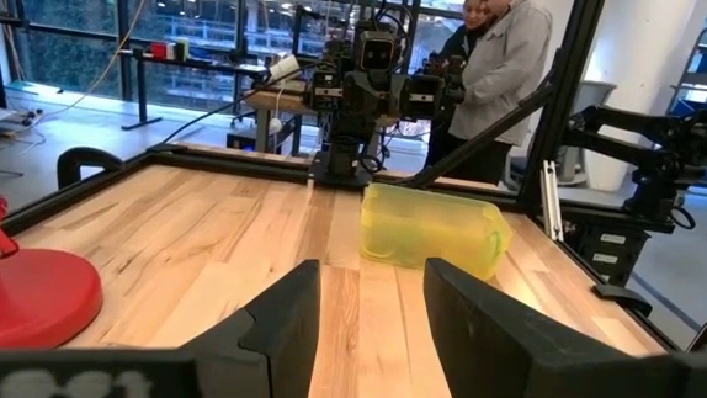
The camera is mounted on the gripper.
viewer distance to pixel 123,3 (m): 4.1
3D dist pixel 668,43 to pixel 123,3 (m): 5.0
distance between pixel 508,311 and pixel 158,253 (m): 0.5
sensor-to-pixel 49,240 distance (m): 0.4
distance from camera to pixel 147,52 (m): 4.0
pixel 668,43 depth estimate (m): 3.1
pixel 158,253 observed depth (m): 0.5
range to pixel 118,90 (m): 4.4
